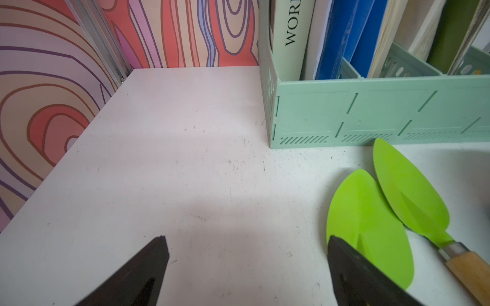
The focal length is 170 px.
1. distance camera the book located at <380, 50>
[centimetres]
approx. 21.7cm
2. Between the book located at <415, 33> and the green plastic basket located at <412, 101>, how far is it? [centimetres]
approx. 8.2cm
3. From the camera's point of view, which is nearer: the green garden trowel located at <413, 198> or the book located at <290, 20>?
the green garden trowel
